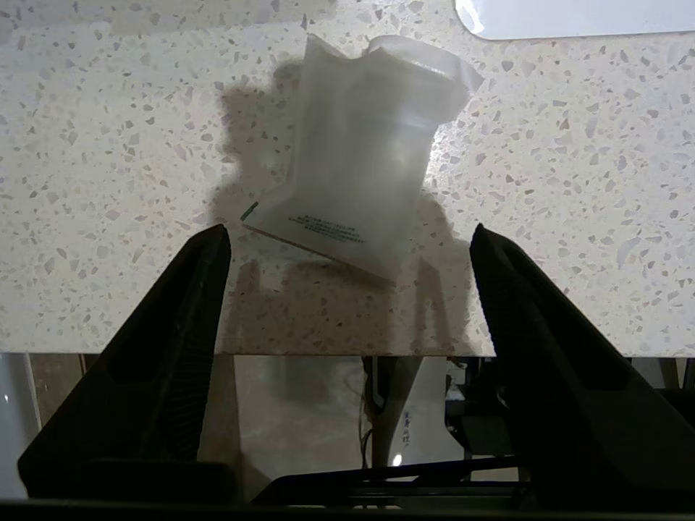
Measured from the camera, the translucent white sachet located at (363, 160) is 0.17 m away.
The distance from the camera to the speckled counter located at (30, 180) comes out to 0.19 m.
As far as I can tell, point (300, 45) is 0.18 m from the camera.
